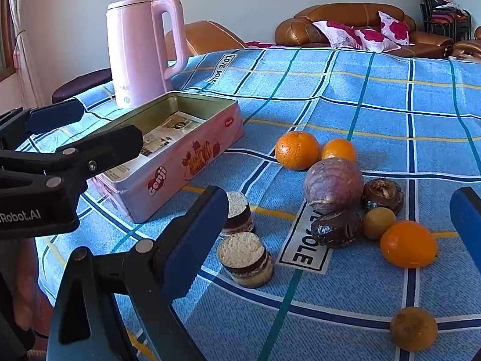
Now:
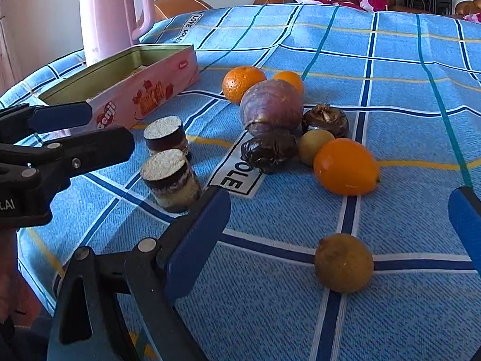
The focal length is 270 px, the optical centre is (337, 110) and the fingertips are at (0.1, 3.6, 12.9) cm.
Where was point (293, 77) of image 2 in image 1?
[350, 149]
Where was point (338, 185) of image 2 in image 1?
[402, 261]
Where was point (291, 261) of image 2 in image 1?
[367, 328]
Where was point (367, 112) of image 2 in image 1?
[416, 180]
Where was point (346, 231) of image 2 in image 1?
[410, 300]
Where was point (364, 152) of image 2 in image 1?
[424, 231]
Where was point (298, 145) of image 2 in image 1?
[363, 223]
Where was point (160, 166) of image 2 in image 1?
[238, 251]
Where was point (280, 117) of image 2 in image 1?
[345, 197]
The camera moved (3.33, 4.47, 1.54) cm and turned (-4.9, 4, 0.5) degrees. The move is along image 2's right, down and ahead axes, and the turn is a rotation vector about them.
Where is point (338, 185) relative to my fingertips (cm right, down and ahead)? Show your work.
In image 1: (402, 261)
Lens distortion: too large to triangulate
Estimated depth ≈ 15.4 cm
Right of the camera = (x - centre x) · depth / focal length = (338 - 337) · 15.4 / 270 = 0.1 cm
Down from the camera = (y - centre y) · depth / focal length = (185 - 110) · 15.4 / 270 = 4.3 cm
From the fingertips = (right, down, depth) - fingertips = (0.1, 4.3, 15.4) - (0.1, 3.6, 12.9) = (0.0, 0.7, 2.5) cm
Between the fingers? no
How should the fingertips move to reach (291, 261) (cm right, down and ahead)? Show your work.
In image 1: (367, 328)
Lens distortion: too large to triangulate
Estimated depth ≈ 11.8 cm
Right of the camera ≈ -2.3 cm
Down from the camera ≈ 7.5 cm
From the fingertips = (right, down, depth) - fingertips = (-2.3, 7.5, 11.8) - (0.1, 3.6, 12.9) = (-2.4, 3.9, -1.1) cm
Between the fingers? no
